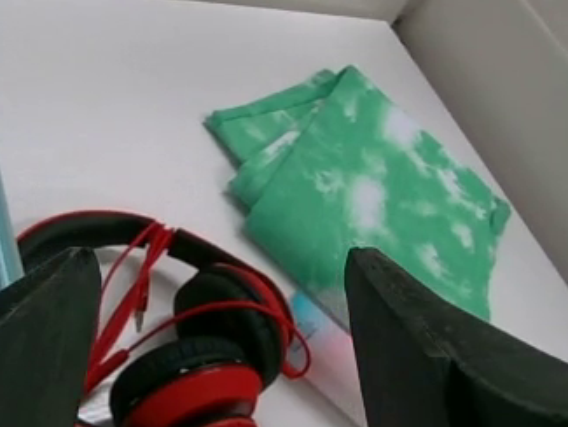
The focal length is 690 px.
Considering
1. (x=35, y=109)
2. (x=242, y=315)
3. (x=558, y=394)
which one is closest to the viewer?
(x=558, y=394)

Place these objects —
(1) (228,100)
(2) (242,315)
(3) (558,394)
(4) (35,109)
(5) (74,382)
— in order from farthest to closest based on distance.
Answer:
(1) (228,100), (4) (35,109), (2) (242,315), (5) (74,382), (3) (558,394)

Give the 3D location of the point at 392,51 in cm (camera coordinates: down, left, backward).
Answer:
(-21.0, -14.0, -88.9)

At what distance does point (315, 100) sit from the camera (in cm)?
71.1

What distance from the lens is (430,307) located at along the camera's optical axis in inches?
4.22

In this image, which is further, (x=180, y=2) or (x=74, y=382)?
(x=180, y=2)

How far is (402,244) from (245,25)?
30.9 centimetres

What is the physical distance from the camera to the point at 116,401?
0.39 meters

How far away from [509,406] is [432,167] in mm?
658

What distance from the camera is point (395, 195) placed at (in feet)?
2.16

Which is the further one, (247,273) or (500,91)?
(500,91)

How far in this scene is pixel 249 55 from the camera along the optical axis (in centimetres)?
72.5

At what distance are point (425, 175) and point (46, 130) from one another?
36.9cm

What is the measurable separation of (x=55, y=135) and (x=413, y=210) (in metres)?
0.33

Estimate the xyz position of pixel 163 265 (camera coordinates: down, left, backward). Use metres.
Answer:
(0.038, 0.091, -0.513)

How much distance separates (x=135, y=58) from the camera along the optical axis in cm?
63.0

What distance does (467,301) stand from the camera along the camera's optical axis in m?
0.61

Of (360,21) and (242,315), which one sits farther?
(360,21)

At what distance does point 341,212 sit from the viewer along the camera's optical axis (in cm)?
61.1

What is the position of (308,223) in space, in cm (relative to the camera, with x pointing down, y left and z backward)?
(0.8, -2.0, -57.5)

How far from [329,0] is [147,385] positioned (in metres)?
0.61

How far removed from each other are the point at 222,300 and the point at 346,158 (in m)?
0.28

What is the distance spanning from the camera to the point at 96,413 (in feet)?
1.38
